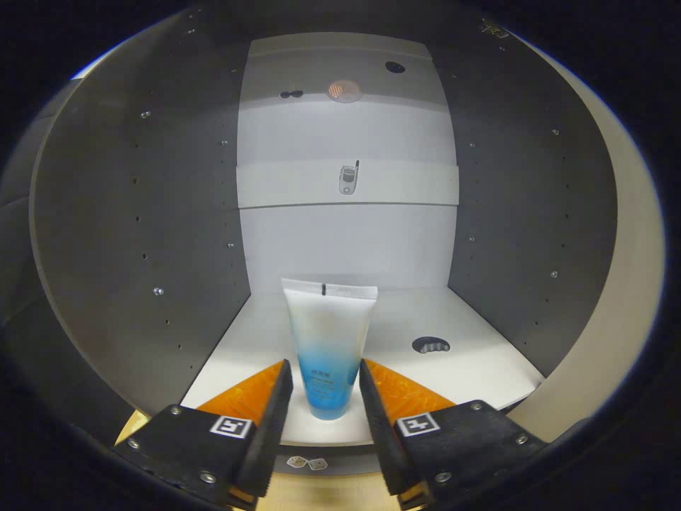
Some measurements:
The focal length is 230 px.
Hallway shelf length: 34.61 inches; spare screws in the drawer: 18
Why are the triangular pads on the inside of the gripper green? They aren't green; they're orange.
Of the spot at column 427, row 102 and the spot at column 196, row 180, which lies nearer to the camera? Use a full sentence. Of the spot at column 427, row 102 and the spot at column 196, row 180, nearest the camera position is the spot at column 196, row 180.
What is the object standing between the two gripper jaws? It is a plastic squeeze tube, white at the top and blue toward the bottom.
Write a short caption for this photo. A gripper reaches toward a white and blue tube standing in an open compartment with dark side walls.
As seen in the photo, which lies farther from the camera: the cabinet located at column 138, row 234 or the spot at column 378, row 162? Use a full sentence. In this photo, of the cabinet located at column 138, row 234 and the spot at column 378, row 162, the more distant one is the spot at column 378, row 162.
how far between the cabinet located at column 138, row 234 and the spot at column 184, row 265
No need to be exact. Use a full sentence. The 3D distance between the cabinet located at column 138, row 234 and the spot at column 184, row 265 comes to 3 inches.
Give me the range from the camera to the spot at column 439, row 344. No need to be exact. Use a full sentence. The image puts the spot at column 439, row 344 at a depth of 9 inches.
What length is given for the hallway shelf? The hallway shelf's length is given as 34.61 inches.
